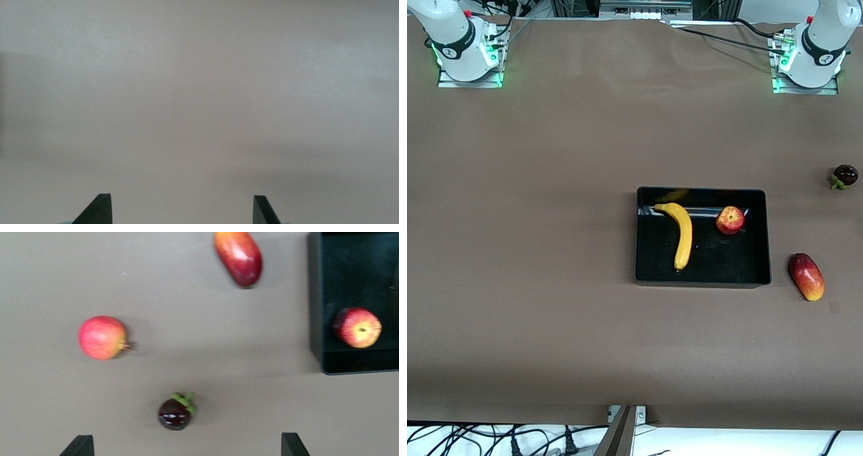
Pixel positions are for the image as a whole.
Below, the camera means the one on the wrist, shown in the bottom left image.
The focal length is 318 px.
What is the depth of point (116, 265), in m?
0.57
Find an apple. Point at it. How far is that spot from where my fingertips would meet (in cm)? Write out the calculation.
Where the fingertips would meet: pixel (189, 441), depth ≈ 16.4 cm
Apple: pixel (357, 327), depth ≈ 51.5 cm
Ahead = object depth - fingertip depth = 51.5 - 16.4 = 35.1 cm
Right of the fingertips ≈ 25.2 cm
Down from the fingertips ≈ -5.1 cm
Total distance = √(ahead² + right² + down²) = √(35.1² + 25.2² + (-5.1)²) = 43.5 cm
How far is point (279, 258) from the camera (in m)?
0.56
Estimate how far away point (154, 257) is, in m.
0.57
